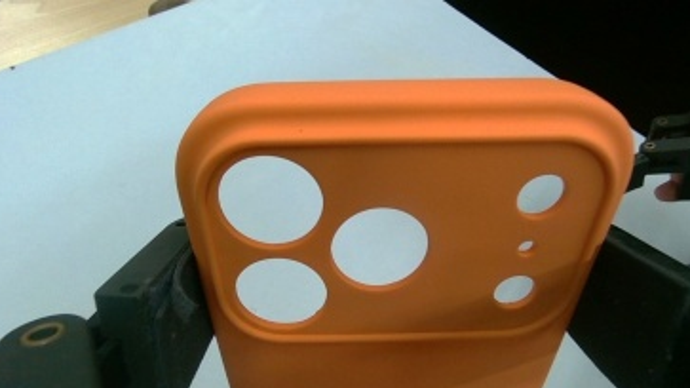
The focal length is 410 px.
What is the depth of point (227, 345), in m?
0.087
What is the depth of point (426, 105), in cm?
5.6
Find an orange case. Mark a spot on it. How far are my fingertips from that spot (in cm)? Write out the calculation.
Where the fingertips would meet: pixel (377, 255), depth ≈ 11.4 cm
Orange case: pixel (405, 375), depth ≈ 9.1 cm
Ahead = object depth − fingertip depth = 9.1 − 11.4 = -2.3 cm
Right of the fingertips ≈ 0.5 cm
Down from the fingertips ≈ 2.5 cm
Straight-line distance = √(ahead² + right² + down²) = √((-2.3)² + 0.5² + 2.5²) = 3.4 cm
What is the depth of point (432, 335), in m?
0.085
